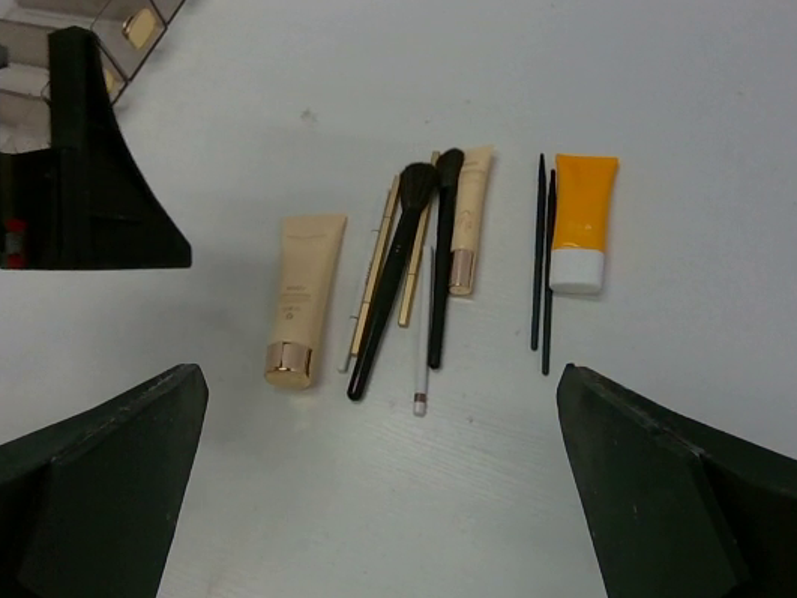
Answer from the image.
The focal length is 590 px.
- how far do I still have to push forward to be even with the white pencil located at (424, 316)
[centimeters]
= 18.1
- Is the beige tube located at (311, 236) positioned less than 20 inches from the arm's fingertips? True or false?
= True
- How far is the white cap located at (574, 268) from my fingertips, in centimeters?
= 28.3
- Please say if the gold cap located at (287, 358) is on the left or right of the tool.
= left
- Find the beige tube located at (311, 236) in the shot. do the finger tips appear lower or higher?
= Lower
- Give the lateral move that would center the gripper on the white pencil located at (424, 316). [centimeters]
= 3.1 right
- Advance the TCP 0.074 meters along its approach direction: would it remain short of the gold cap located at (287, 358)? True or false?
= True
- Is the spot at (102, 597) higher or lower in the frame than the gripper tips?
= Lower
